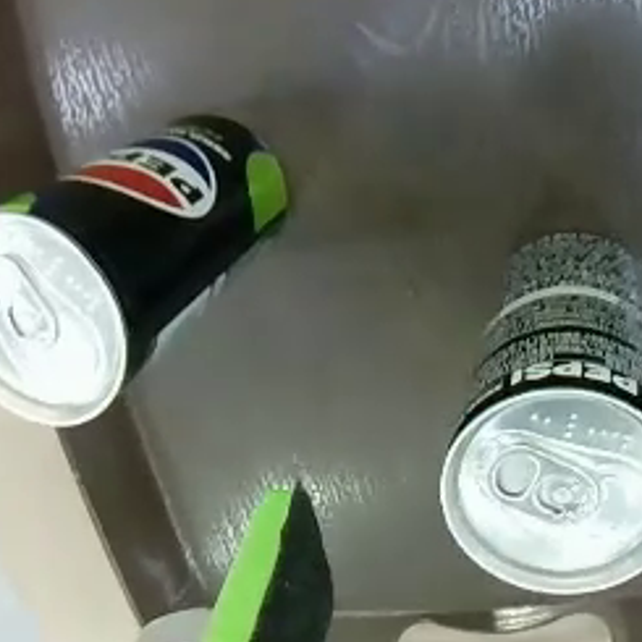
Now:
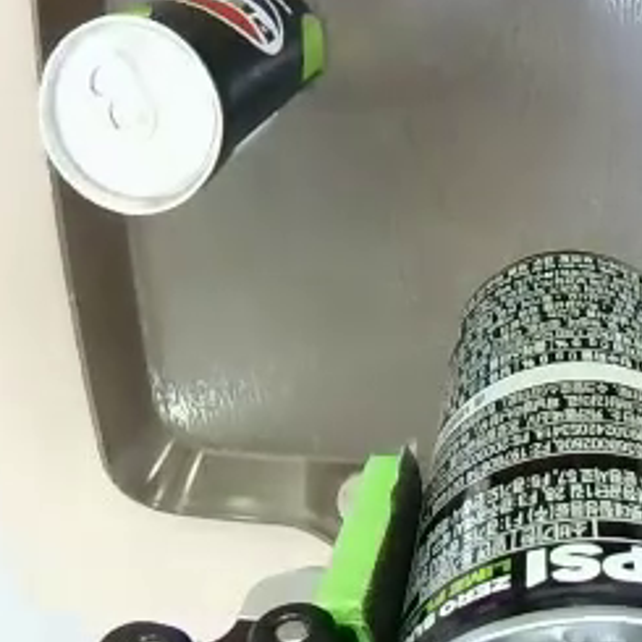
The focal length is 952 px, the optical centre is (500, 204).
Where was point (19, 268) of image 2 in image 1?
[30, 448]
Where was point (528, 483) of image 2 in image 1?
out of view
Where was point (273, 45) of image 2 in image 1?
[201, 206]
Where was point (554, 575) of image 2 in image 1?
out of view
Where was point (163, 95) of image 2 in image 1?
[57, 296]
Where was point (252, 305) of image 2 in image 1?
[269, 465]
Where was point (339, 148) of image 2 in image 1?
[326, 289]
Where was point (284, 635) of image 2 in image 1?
on the gripper
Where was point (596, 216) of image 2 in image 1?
hidden
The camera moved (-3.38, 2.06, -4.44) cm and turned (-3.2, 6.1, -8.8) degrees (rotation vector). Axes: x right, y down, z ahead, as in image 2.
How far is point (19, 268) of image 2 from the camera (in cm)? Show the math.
Match in image 1: (30, 448)
Lens distortion: too large to triangulate
Estimated depth ≈ 38.0 cm
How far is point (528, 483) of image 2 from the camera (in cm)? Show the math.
Match in image 1: out of view, so can't triangulate
Estimated depth ≈ 12.2 cm
